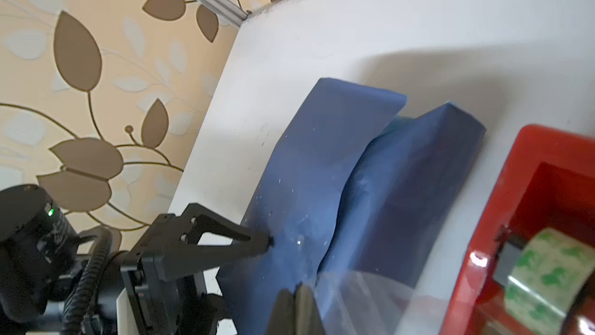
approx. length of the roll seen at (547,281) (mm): 38
